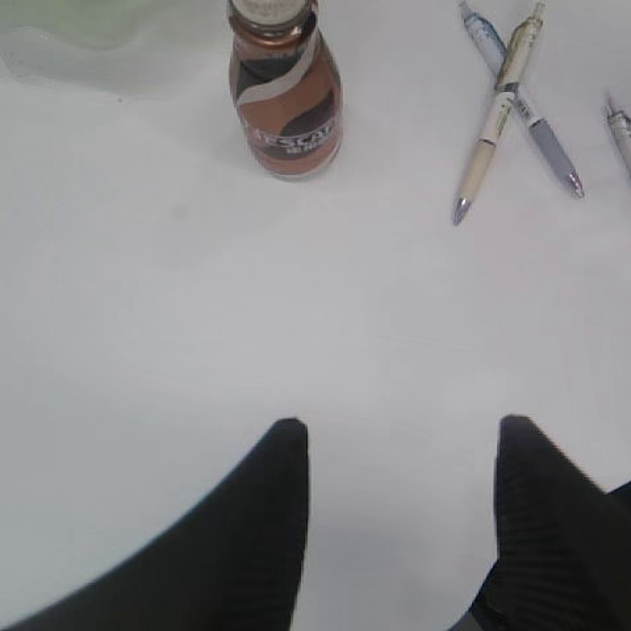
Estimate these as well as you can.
* **end effector lateral offset to the bottle seen at x=283, y=71:** left by 2.1 inches
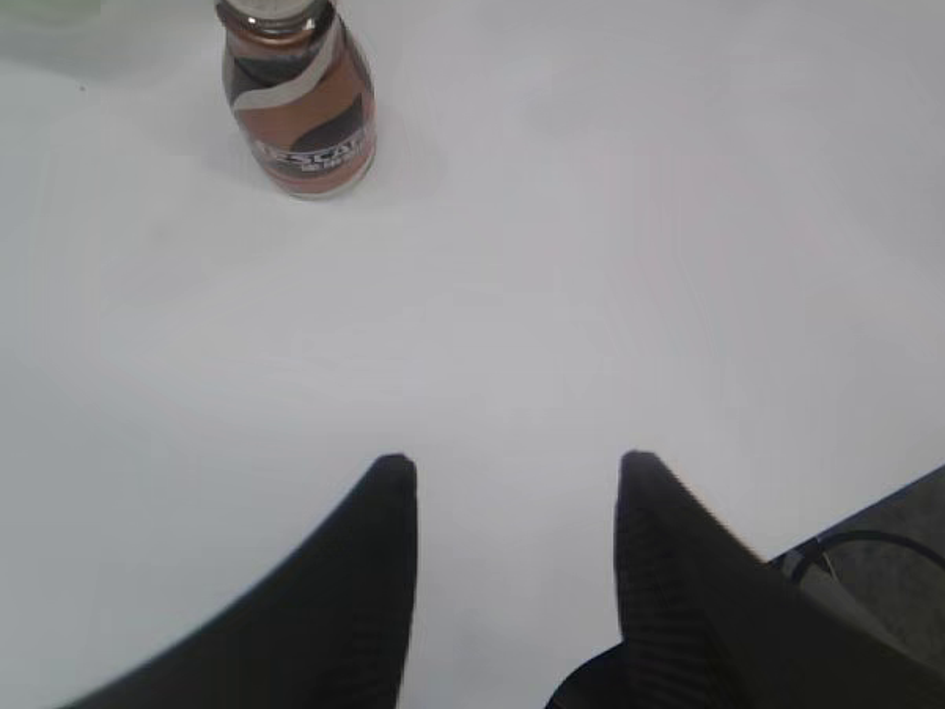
* **end effector lateral offset to the bottle seen at x=299, y=88:** left by 3.0 inches
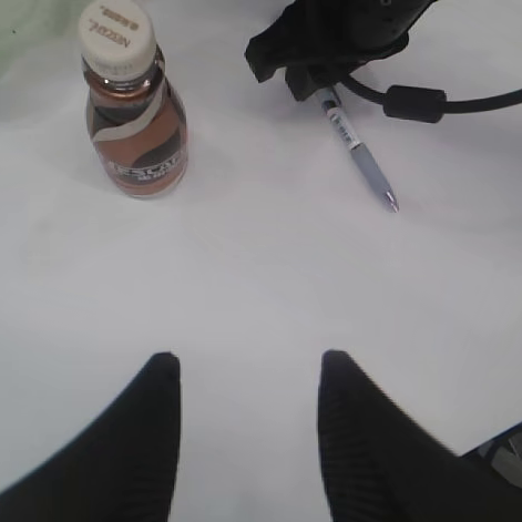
* **end effector lateral offset to the bottle seen at x=135, y=110:** left by 2.2 inches
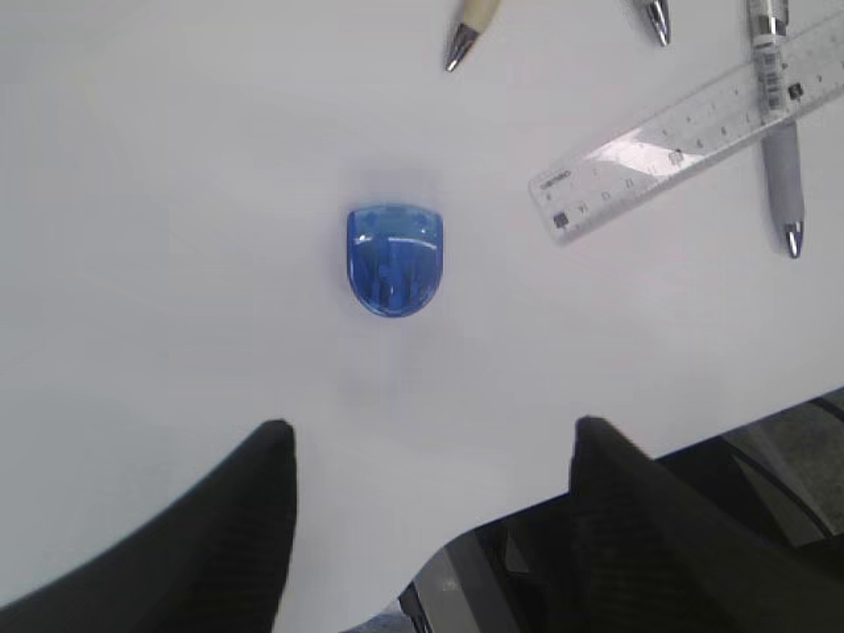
* **end effector lateral offset to the ruler seen at x=590, y=187:** right by 2.5 inches
